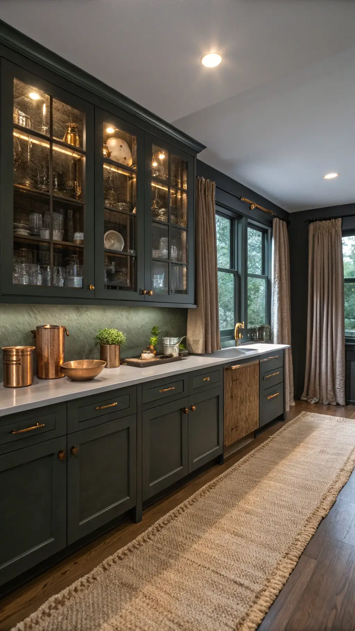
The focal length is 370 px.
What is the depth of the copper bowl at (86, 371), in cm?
203.7
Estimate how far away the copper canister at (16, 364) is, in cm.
189.3
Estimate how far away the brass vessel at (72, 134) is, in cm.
216.0
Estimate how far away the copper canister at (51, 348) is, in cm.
214.3
